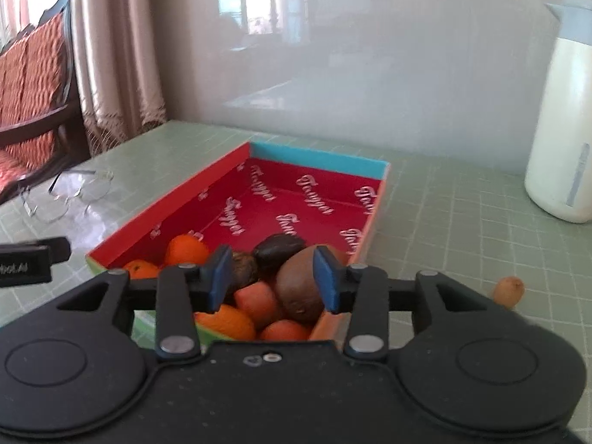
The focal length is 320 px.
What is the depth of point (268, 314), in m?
0.196
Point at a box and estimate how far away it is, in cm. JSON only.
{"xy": [262, 190], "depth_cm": 38.7}
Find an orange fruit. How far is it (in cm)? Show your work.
Location: (185, 248)
Opposite edges: (166, 250), (208, 249)
Apparent span = sqrt((208 - 166)**2 + (250 - 249)**2) = 42 px
Actual span ~ 3.4 cm
Distance from the camera = focal length * actual span / apparent span = 320 * 3.4 / 42 = 25.9 cm
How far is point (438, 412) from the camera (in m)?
0.036
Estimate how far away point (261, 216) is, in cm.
34.0
